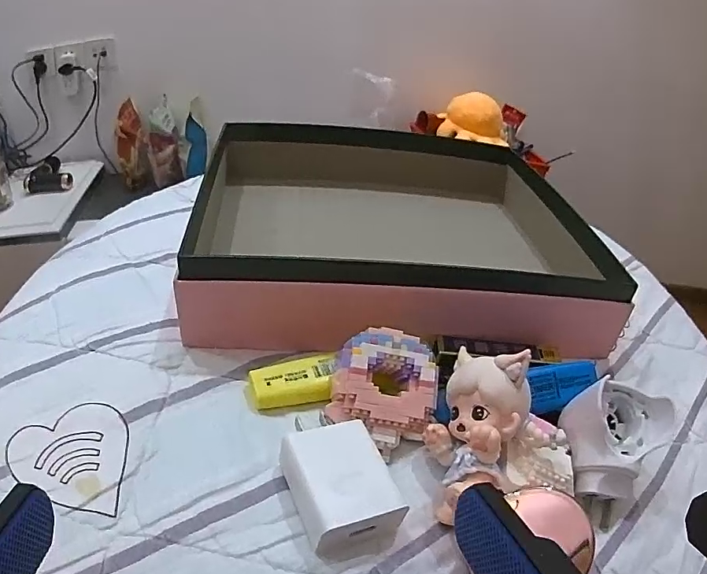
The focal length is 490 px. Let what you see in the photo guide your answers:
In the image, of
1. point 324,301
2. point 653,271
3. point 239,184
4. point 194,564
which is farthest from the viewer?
point 653,271

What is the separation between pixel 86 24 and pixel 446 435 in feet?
4.184

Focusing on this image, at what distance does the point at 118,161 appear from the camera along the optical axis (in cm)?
111.8

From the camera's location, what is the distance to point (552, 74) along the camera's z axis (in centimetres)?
125.9

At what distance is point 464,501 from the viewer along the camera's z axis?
107 mm

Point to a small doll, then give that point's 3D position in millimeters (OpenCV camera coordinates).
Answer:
[478,414], at (56, 54, 204)

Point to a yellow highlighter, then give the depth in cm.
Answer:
(288, 379), 24.0 cm

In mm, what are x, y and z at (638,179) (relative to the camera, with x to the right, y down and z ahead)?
(1051, -411, 1515)

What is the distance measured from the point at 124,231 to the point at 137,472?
0.228m

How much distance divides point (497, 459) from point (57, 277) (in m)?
0.303

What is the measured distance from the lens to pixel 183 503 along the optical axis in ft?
0.599

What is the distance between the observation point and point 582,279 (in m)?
0.272

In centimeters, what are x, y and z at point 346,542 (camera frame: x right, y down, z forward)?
(0.1, 10.3, 17.8)

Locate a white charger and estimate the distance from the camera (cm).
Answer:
(345, 486), 18.5 cm

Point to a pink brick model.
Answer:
[388, 390]

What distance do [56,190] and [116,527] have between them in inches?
43.34

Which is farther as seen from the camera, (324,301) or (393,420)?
(324,301)

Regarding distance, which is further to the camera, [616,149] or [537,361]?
[616,149]

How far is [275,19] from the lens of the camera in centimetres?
107.6

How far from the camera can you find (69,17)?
95.1 centimetres

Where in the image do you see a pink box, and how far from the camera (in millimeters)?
(388,314), 267 millimeters

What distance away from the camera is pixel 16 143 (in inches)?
42.63
